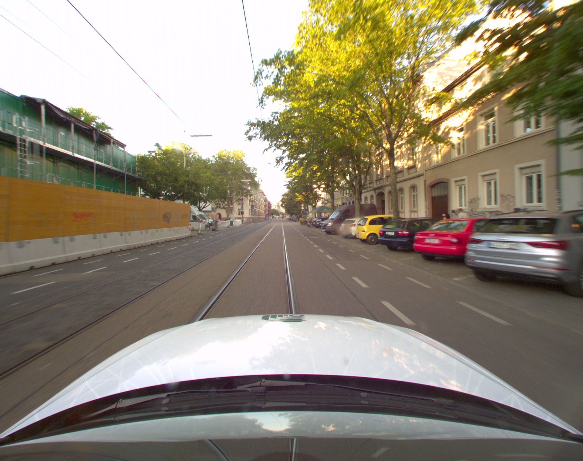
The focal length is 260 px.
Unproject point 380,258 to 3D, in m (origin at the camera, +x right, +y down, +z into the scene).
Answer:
(3.35, 1.02, 10.30)

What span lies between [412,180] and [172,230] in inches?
771

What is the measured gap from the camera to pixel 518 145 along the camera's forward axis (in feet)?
39.6

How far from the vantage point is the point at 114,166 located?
24.6 meters

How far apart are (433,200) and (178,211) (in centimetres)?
1963

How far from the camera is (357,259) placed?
32.3 feet

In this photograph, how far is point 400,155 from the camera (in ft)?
78.7

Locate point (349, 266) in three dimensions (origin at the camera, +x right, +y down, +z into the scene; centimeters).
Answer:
(174, 109, 825)

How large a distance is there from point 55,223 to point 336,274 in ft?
34.5

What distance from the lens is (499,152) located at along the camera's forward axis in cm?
1305

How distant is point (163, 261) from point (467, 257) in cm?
936

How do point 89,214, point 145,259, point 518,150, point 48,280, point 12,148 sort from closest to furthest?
point 48,280 → point 145,259 → point 89,214 → point 518,150 → point 12,148

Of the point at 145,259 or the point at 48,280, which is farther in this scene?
the point at 145,259

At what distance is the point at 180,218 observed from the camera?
2170 cm

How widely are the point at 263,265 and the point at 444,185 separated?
16550 mm

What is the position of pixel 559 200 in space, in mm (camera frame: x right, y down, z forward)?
(10167, -1148, 10445)

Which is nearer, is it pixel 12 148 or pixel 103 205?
pixel 103 205

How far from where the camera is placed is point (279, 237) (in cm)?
1959

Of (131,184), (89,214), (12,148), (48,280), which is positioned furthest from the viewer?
(131,184)

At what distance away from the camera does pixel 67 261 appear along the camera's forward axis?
391 inches

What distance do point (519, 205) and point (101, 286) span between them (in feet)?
53.1

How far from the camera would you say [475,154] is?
14555 mm

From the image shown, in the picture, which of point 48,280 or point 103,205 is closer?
point 48,280
